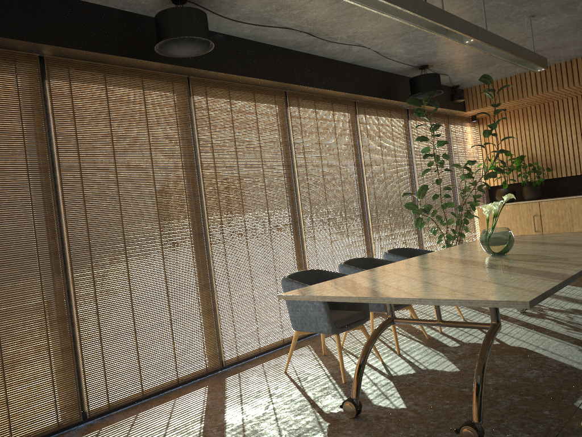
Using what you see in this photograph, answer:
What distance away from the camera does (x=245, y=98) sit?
5.77 metres

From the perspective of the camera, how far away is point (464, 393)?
3853 millimetres

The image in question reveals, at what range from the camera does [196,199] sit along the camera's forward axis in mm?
5260

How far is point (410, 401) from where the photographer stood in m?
3.83

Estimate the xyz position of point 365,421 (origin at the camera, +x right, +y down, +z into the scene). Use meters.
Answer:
(0.52, 1.43, 3.56)

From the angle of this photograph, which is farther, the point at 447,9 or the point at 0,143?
the point at 447,9

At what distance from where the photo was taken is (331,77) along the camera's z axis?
21.6 feet

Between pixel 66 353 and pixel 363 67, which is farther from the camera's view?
pixel 363 67

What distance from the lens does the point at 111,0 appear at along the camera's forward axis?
14.0 ft

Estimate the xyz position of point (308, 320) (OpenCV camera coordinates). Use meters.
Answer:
(0.16, 0.94, 4.64)

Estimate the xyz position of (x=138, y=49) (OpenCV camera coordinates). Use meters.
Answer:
(-1.38, -1.52, 4.55)

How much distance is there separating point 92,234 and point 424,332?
3543 millimetres

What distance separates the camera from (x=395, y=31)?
19.2ft

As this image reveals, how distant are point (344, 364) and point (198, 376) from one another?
1.45 m

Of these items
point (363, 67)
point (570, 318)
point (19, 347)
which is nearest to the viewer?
point (19, 347)

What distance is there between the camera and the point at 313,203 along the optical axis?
21.2 feet

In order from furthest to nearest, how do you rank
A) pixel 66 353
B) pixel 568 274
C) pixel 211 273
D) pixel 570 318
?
pixel 570 318 > pixel 211 273 > pixel 66 353 > pixel 568 274

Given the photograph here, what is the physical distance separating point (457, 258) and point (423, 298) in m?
1.90

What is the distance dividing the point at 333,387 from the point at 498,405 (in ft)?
4.43

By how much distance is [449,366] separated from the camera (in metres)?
4.51

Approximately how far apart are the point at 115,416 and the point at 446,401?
271 centimetres

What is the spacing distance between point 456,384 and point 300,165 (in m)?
3.29

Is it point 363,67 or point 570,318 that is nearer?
point 570,318
